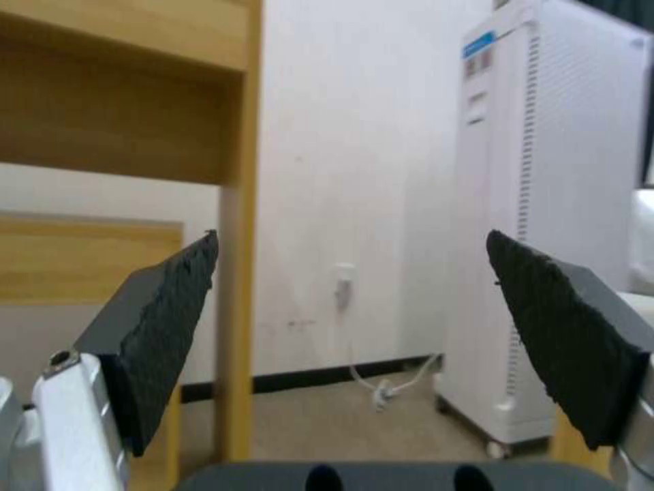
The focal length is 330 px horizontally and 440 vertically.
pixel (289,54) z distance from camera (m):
1.32
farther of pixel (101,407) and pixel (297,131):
pixel (297,131)
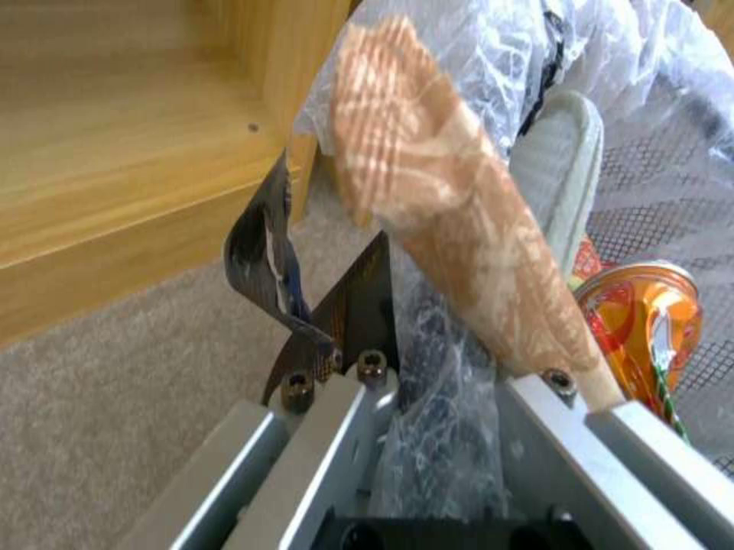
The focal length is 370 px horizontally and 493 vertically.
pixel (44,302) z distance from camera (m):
0.36
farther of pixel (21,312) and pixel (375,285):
pixel (21,312)
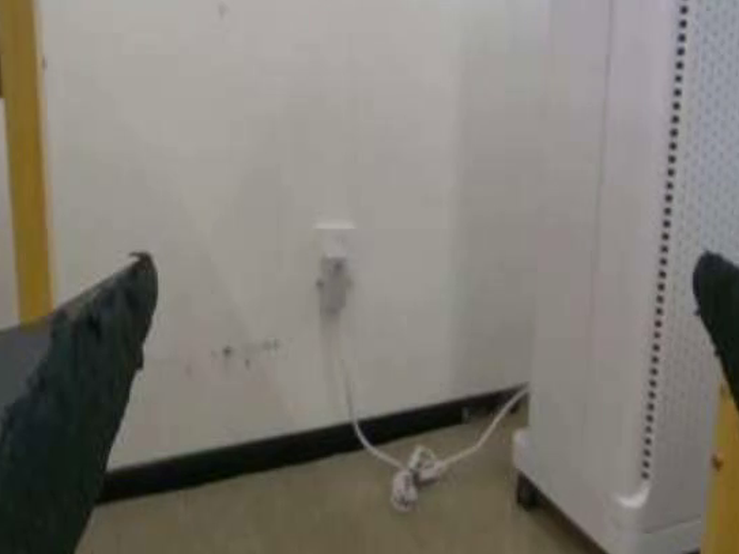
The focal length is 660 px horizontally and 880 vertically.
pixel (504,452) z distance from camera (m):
1.46
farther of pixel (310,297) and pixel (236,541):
pixel (310,297)
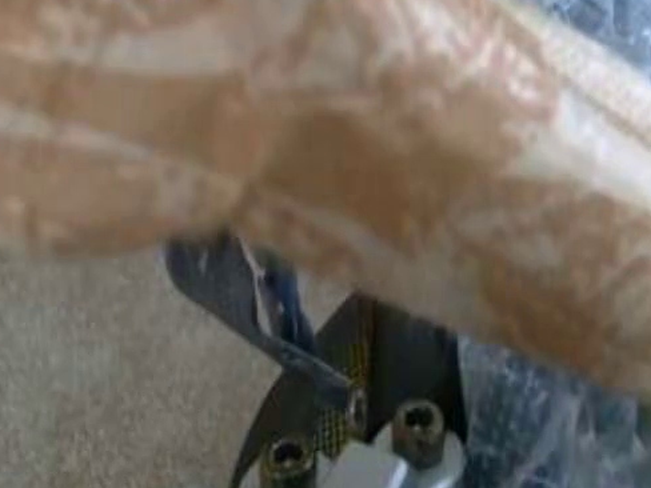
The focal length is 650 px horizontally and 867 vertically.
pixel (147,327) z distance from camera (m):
0.48
